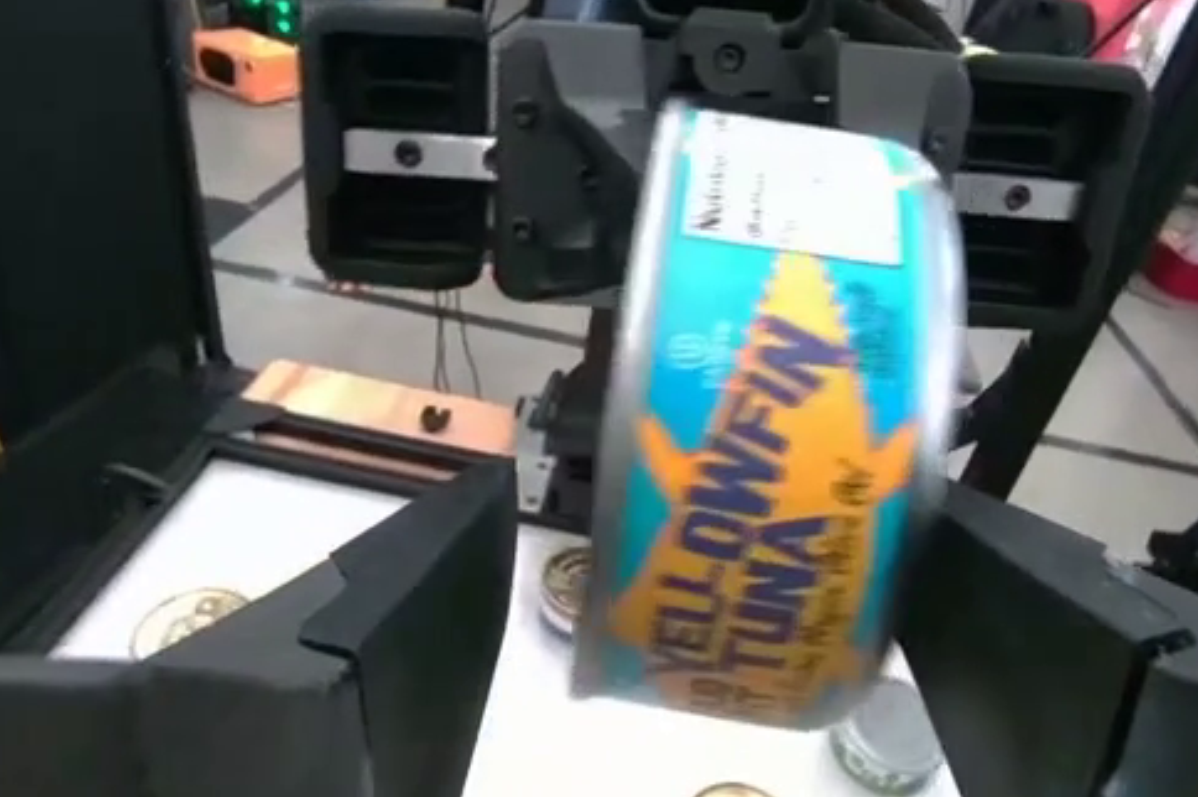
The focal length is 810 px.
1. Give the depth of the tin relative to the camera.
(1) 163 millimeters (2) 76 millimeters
2
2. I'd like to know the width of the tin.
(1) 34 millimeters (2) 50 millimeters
1
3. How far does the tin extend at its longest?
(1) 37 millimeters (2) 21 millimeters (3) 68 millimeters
3
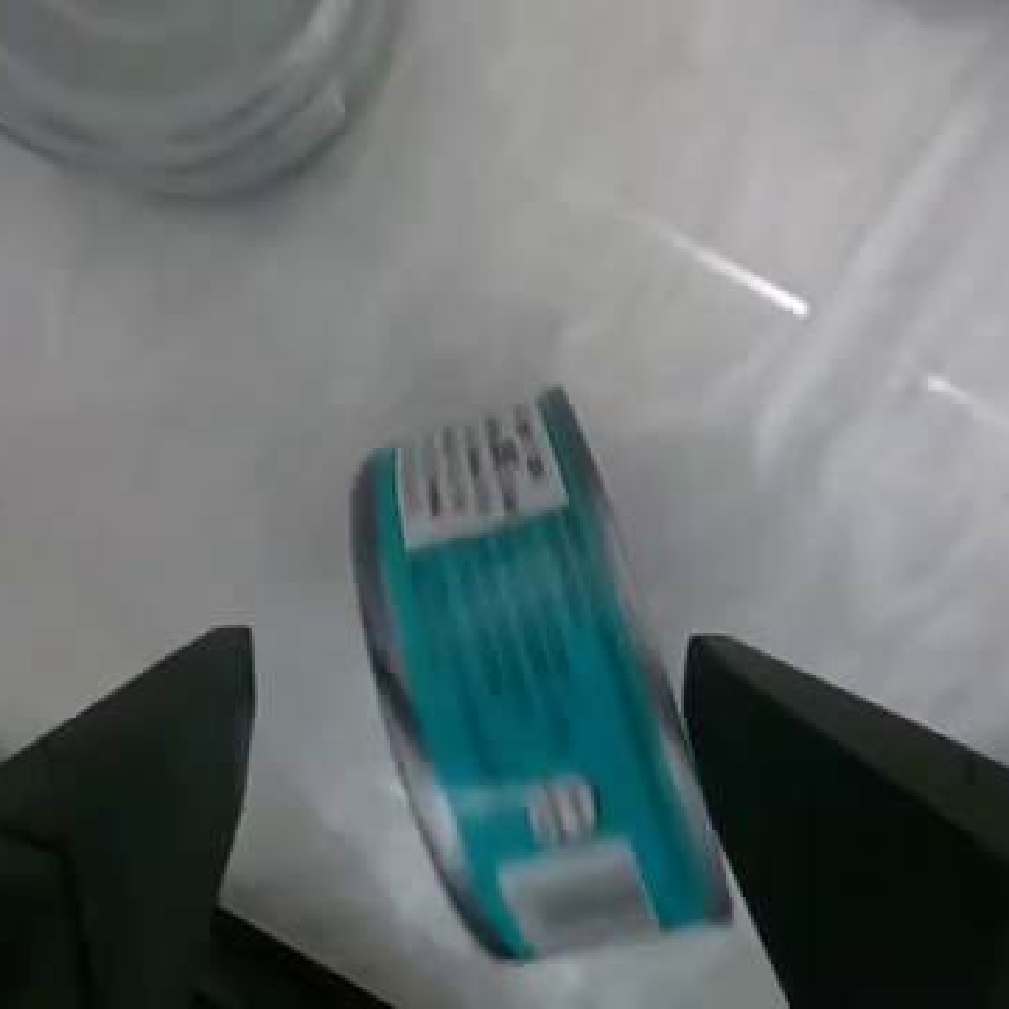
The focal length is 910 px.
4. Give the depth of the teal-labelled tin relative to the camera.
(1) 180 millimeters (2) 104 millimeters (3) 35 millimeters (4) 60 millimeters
2
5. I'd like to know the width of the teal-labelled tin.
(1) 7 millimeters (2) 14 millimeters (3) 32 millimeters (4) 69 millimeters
3
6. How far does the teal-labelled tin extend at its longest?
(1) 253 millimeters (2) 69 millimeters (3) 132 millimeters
2
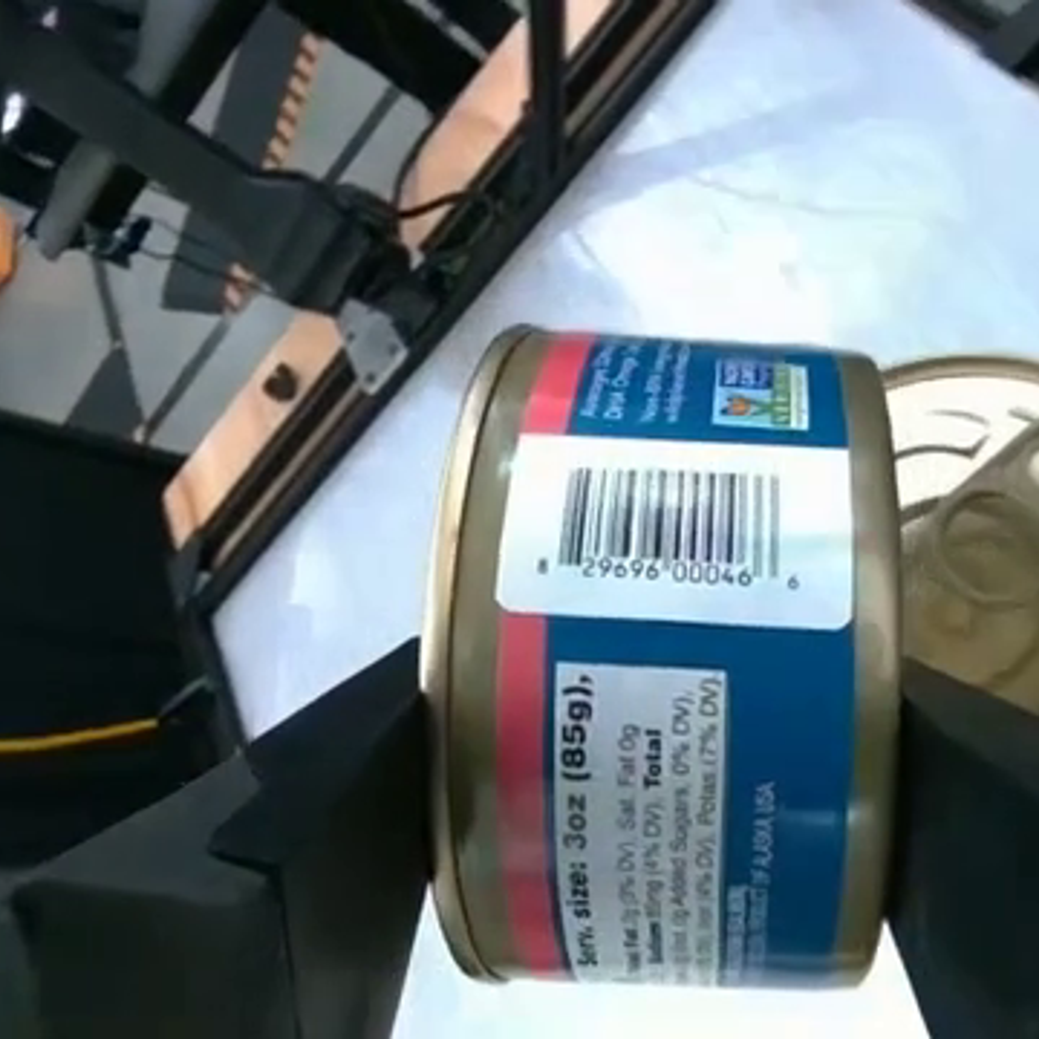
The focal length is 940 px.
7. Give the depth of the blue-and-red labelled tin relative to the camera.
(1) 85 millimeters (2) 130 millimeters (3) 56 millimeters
1
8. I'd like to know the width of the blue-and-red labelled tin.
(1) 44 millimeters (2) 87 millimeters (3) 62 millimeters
1
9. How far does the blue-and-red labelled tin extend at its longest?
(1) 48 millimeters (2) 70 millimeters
2
